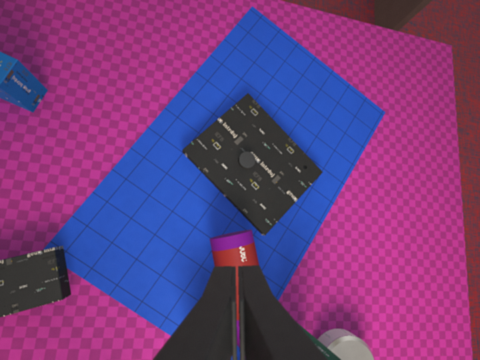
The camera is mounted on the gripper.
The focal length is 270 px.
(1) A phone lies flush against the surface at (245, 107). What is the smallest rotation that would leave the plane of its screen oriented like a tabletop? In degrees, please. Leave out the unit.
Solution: 0
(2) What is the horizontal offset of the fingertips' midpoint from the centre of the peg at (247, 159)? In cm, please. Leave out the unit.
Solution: 13.4
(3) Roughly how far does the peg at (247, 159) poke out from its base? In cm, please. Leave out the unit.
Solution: 0.7
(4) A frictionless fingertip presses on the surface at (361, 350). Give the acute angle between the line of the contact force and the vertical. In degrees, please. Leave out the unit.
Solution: 0
